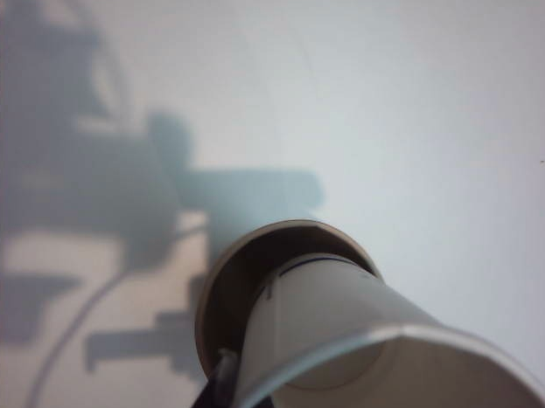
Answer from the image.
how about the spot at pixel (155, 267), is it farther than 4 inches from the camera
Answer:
Yes.
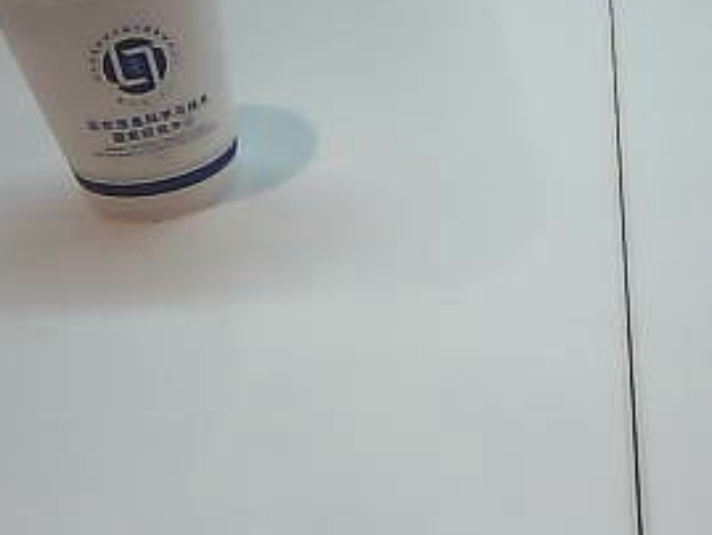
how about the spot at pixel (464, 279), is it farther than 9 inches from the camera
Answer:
Yes.
